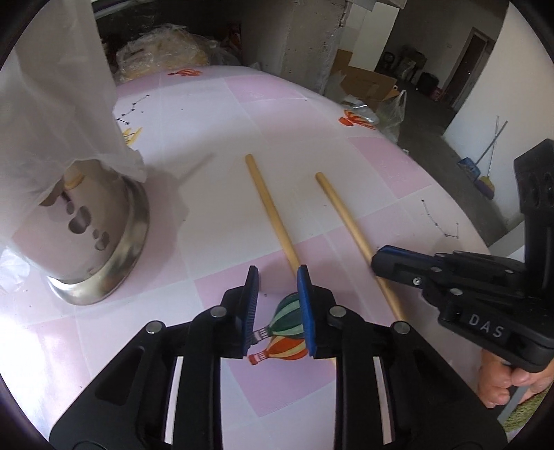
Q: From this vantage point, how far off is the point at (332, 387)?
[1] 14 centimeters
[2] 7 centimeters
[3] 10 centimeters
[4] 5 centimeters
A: [3] 10 centimeters
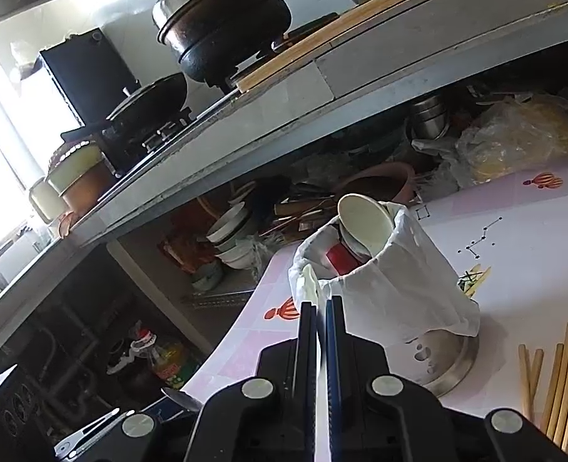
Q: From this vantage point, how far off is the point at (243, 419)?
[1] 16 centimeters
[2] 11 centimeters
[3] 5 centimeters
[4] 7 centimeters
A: [4] 7 centimeters
